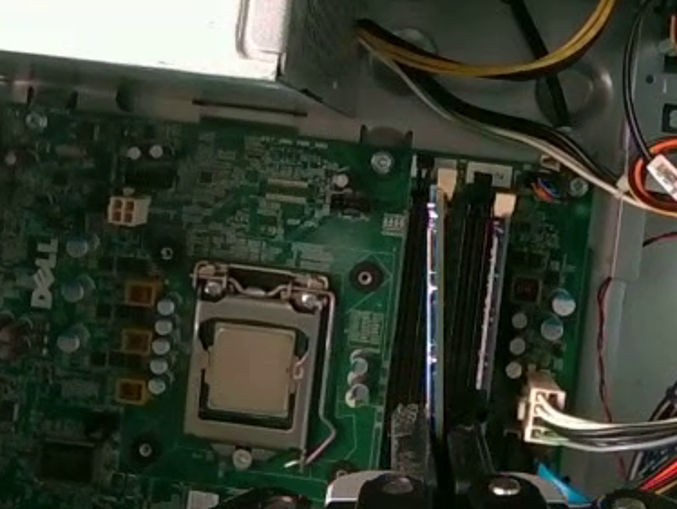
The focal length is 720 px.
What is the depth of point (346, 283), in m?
0.267
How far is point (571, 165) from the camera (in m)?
0.255
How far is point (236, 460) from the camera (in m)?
0.264
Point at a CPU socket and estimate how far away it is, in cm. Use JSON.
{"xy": [263, 323], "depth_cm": 26.3}
